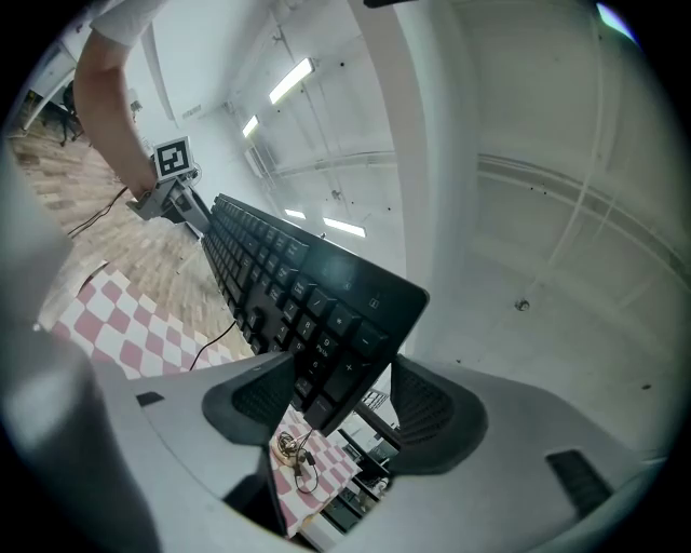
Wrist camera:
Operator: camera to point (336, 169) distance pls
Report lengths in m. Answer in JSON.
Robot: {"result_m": 3.01}
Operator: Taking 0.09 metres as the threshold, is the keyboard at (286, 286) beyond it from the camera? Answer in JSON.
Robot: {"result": true}
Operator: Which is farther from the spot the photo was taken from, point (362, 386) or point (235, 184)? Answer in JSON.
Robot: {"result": "point (235, 184)"}
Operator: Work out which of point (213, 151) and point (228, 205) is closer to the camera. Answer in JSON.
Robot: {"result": "point (228, 205)"}
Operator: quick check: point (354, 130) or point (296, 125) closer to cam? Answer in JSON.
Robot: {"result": "point (354, 130)"}
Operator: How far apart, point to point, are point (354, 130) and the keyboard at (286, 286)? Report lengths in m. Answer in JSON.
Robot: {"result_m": 3.07}
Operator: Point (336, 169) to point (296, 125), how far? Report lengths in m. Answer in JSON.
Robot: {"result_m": 1.51}
